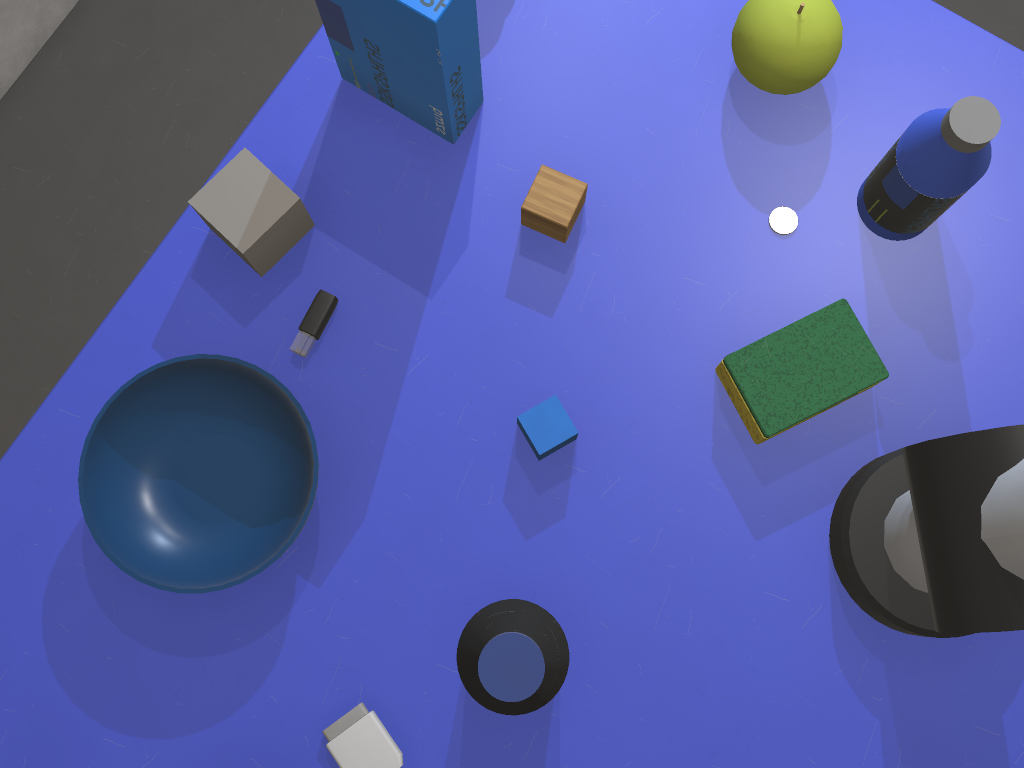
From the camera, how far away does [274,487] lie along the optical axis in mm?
726

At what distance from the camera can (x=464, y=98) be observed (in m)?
0.740

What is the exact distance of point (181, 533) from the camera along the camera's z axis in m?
0.721

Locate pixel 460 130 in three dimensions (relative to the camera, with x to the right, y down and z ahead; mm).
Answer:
(-37, -181, 773)

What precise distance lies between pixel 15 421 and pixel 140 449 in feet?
3.573

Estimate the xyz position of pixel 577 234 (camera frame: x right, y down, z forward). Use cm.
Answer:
(4.6, -10.6, 76.5)

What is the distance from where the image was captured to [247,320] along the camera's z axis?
0.754 meters

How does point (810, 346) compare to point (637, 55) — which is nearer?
point (810, 346)

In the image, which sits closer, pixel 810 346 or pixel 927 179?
pixel 927 179

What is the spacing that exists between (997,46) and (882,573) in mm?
400

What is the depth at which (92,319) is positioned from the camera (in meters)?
1.712

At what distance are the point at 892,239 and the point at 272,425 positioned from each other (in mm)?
449

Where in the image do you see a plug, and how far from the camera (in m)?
(362, 741), 0.688 m

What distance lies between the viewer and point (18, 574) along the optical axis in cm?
72.1

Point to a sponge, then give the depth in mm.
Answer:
(801, 371), 707 mm

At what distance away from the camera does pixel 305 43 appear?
1802mm

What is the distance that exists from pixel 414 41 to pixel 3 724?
1.670 feet

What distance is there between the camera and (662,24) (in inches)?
31.32
